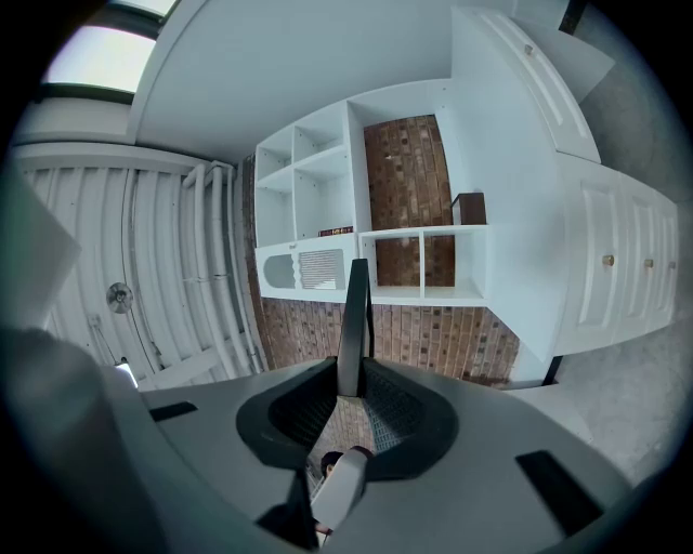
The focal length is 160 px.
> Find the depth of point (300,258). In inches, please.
30.7
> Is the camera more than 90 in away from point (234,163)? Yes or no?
No
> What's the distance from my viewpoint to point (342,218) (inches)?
36.5
